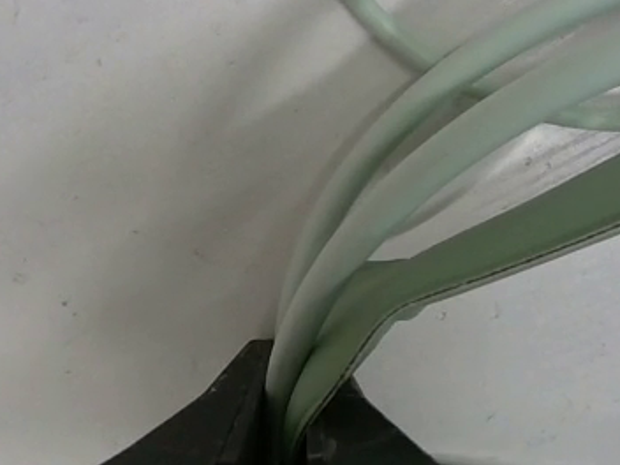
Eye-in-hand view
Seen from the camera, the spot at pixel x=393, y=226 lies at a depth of 10.4 centimeters.
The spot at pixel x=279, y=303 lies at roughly 14.6 centimeters from the camera.
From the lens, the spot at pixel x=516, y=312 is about 14.6 centimeters away.
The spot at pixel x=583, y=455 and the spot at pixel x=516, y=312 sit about 4.5 centimeters from each other.
